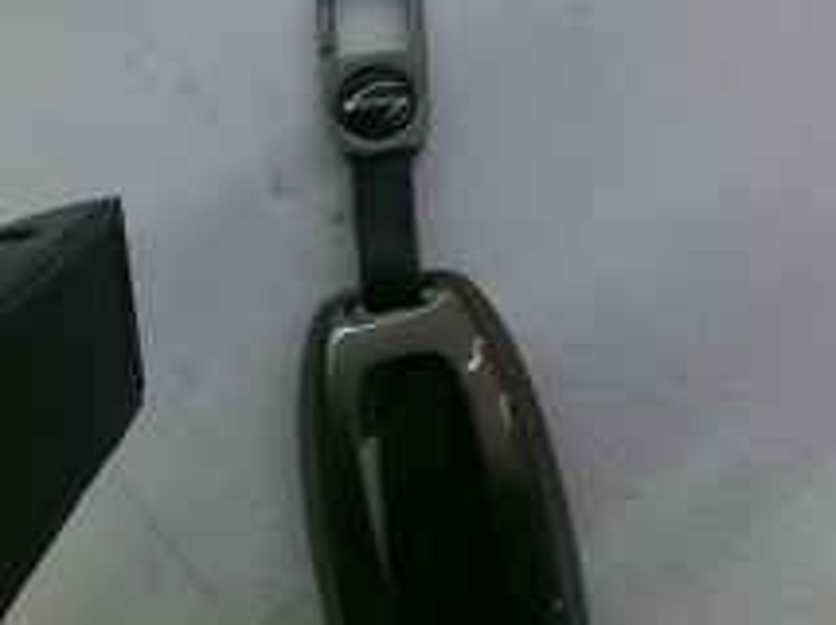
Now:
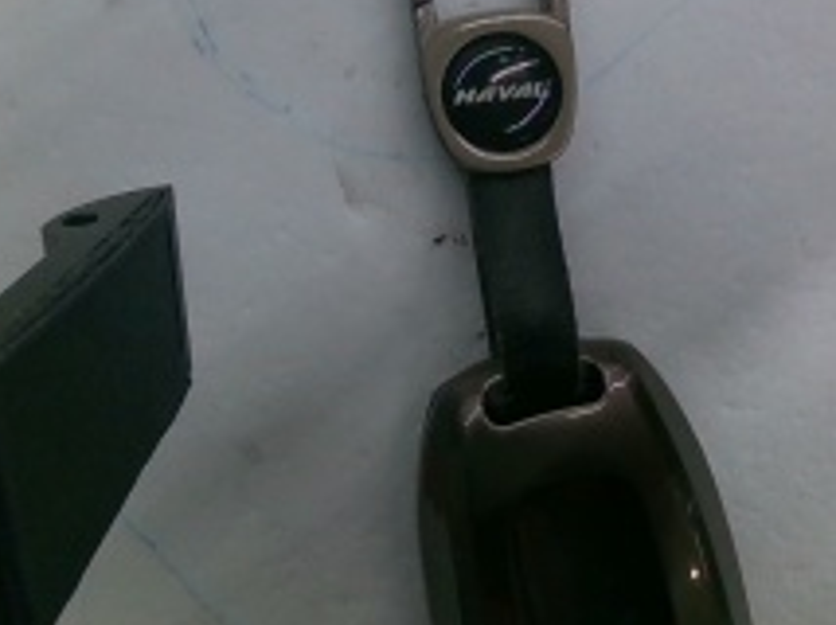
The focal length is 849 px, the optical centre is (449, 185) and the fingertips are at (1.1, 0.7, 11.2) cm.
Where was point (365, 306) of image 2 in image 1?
[280, 266]
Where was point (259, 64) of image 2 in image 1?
[222, 100]
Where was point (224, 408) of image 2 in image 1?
[171, 342]
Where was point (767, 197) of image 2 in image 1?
[587, 188]
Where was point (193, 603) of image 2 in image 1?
[131, 501]
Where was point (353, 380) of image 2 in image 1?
[268, 320]
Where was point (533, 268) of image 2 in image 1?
[390, 220]
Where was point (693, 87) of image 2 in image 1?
[526, 111]
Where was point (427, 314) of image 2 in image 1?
[326, 272]
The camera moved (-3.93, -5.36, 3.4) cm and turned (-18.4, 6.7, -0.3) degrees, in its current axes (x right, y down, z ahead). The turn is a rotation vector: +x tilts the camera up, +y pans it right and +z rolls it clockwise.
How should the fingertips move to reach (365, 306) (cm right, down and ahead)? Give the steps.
Match in image 1: (280, 266)
Lens distortion: small
Corrected for the turn = (280, 266) rotated by (18.4, -6.7, 0.3) degrees = (168, -14)
Disparity in y = -14 - 306 = -320 px
Pixels from centre = -14 - 185 = -199 px
Depth = (focal length * move down - pixels from centre * move ahead) / disparity = (849 * (-5.36) - (-199) * 3.4) / (-320) = (-4550.64 - (-676.6)) / (-320) = -3874.04 / (-320) = 12.1 cm
Right of the camera = (x - centre x) * depth / focal length = (365 - 449) * 12.1 / 849 = -1.2 cm
Down from the camera = (y - centre y) * depth / focal length = (306 - 185) * 12.1 / 849 = 1.7 cm
From the fingertips = (right, down, depth) - fingertips = (-1.2, 1.7, 12.1) - (1.1, 0.7, 11.2) = (-2.3, 1.0, 0.9) cm
Would the fingertips close on that exact spot? maybe
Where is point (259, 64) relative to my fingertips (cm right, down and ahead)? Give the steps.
Match in image 1: (222, 100)
Lens distortion: small
Corrected for the turn = (222, 100) rotated by (18.4, -6.7, 0.3) degrees = (85, -207)
Disparity in y = -207 - 64 = -271 px
Pixels from centre = -207 - 185 = -392 px
Depth = (focal length * move down - pixels from centre * move ahead) / disparity = (849 * (-5.36) - (-392) * 3.4) / (-271) = (-4550.64 - (-1332.8)) / (-271) = -3217.84 / (-271) = 11.9 cm
Right of the camera = (x - centre x) * depth / focal length = (259 - 449) * 11.9 / 849 = -2.7 cm
Down from the camera = (y - centre y) * depth / focal length = (64 - 185) * 11.9 / 849 = -1.7 cm
From the fingertips = (right, down, depth) - fingertips = (-2.7, -1.7, 11.9) - (1.1, 0.7, 11.2) = (-3.8, -2.4, 0.7) cm
Would the fingertips close on that exact spot? no
